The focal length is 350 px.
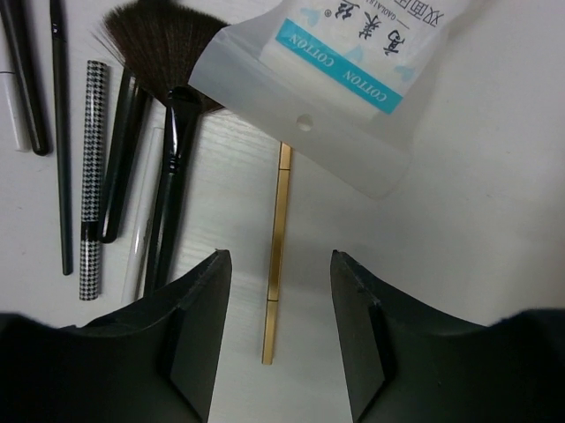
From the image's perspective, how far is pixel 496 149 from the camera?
18.5cm

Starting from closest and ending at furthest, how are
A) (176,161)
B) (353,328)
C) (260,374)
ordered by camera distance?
(353,328)
(176,161)
(260,374)

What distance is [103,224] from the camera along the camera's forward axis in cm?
18.6

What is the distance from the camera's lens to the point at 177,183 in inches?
7.08

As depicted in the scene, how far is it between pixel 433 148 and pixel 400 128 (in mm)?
35

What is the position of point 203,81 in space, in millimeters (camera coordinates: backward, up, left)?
(-162, 60, 36)

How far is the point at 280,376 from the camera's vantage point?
207 mm

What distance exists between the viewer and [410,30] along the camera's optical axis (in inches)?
5.54

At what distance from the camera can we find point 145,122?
0.183m

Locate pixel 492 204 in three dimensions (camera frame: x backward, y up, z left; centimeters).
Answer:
(-18.9, 0.3, -11.7)

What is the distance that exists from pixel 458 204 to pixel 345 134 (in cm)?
7.8

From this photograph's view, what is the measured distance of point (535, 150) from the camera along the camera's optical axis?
18.4cm

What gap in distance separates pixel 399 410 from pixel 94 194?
177 millimetres

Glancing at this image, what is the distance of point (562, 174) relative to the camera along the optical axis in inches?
7.33

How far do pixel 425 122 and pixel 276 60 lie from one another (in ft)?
0.281

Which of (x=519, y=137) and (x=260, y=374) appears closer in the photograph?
(x=519, y=137)

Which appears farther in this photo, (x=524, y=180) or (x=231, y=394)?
(x=231, y=394)

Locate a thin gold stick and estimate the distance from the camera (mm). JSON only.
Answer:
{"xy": [278, 256], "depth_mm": 194}
